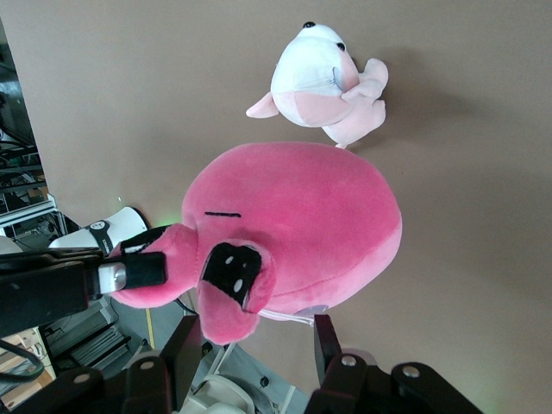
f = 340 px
Operator: please estimate depth for the toy at <302, 224>
Tell me briefly.
Robot: Depth: 8 inches.
Operator: distance from the spot at <463, 254> to the spot at <64, 107>? Tell me briefly.
Robot: It comes to 48 inches.
Operator: what is distance of the spot at <209, 216> to the camera
Tell me briefly.
Robot: I'd say 8 inches.
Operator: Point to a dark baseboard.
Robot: I don't see a dark baseboard.
